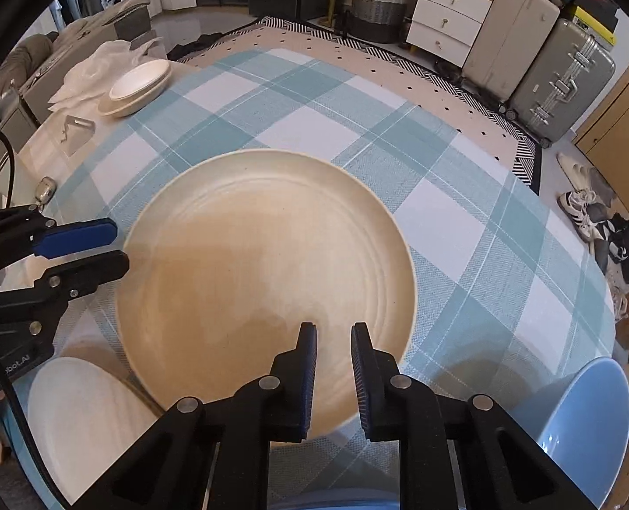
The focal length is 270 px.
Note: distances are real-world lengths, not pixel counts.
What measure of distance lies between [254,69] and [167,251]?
1.023ft

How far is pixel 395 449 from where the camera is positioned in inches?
6.52

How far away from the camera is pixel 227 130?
27.0 cm

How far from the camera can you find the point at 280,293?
7.08 inches

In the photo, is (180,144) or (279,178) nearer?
(279,178)

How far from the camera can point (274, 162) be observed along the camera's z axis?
19.5 cm

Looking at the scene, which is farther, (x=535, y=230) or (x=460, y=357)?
(x=535, y=230)

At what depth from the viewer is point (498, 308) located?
201mm

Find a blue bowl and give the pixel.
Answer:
(582, 422)

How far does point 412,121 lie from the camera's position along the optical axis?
0.937ft

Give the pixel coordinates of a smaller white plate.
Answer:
(79, 418)

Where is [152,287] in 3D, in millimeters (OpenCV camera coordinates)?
(-124, 24, 177)

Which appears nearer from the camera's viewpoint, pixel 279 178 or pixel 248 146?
pixel 279 178

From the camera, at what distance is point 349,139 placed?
10.45 inches

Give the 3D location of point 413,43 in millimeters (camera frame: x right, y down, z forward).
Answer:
(604, -1377, 1242)

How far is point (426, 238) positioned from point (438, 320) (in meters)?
0.072

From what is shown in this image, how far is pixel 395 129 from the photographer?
276 mm

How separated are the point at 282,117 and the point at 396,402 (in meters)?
0.299

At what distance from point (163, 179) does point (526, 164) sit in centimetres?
154.5
